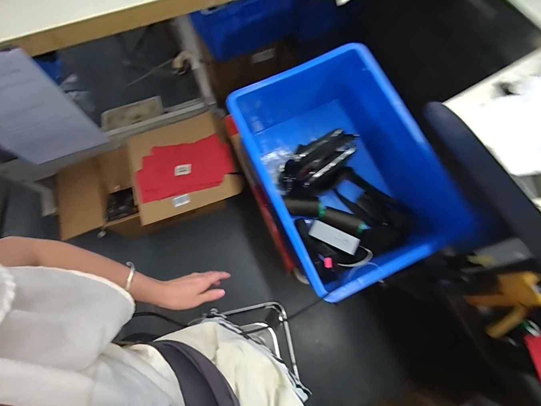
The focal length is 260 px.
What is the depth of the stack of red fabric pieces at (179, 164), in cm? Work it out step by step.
Endpoints: (135, 178), (231, 156)
Real size ≈ 33.6 cm
Size in pixels = √((231 - 135)² + (178 - 156)²) = 98 px
Distance from the camera = focal length × real size / size in pixels = 260 × 33.6 / 98 = 89.1 cm
